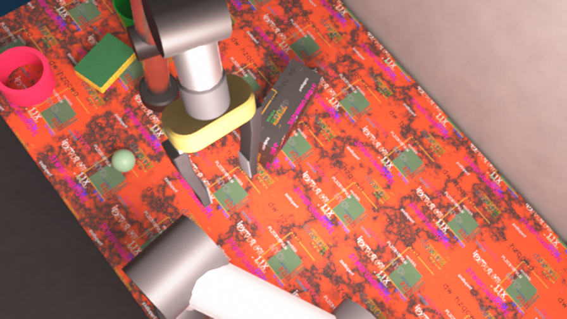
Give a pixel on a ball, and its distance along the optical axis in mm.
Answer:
(123, 160), 962 mm

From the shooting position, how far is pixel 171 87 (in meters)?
1.024

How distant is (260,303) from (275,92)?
40.0 centimetres

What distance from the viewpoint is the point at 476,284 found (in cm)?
101.1

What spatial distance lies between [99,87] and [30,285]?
2.898 feet

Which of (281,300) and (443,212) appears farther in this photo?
(443,212)

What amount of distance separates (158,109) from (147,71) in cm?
11.1

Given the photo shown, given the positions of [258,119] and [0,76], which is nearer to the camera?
[258,119]

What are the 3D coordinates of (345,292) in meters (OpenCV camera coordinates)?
(0.106, 0.228, 0.975)

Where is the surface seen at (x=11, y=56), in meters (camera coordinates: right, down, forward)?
(-0.479, -0.181, 0.999)

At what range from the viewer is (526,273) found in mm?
1031

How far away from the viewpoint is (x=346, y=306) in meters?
0.755

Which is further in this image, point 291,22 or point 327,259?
point 291,22

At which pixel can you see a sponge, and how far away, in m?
(105, 62), 1.030 m

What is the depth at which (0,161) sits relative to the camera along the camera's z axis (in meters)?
1.742

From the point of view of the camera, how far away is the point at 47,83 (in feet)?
3.262

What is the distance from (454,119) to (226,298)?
0.645 m

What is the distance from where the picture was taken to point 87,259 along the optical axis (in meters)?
1.678

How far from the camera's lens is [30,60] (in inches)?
40.39

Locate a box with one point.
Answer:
(285, 108)
